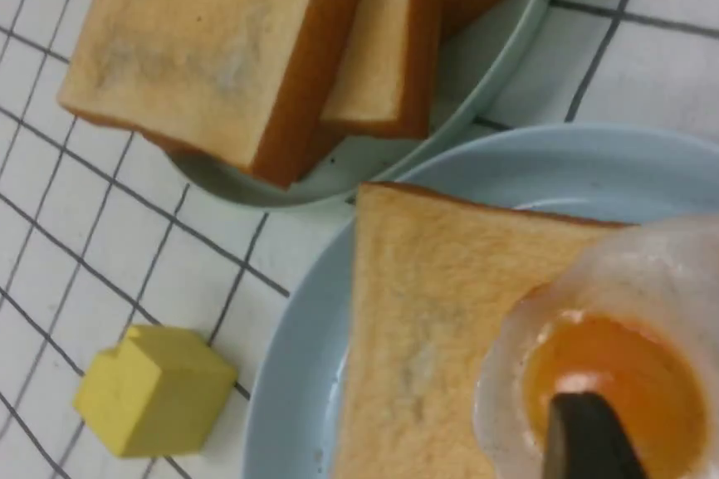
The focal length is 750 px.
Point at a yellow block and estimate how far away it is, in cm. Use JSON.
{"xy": [156, 385], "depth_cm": 25.0}
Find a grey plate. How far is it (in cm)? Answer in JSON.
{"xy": [599, 172], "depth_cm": 19.6}
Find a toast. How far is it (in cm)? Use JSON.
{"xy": [452, 255], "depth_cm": 19.2}
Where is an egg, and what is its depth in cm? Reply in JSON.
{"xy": [692, 315], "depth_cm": 15.6}
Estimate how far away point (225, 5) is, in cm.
23.3
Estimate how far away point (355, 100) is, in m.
0.21
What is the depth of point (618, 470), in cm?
8.7
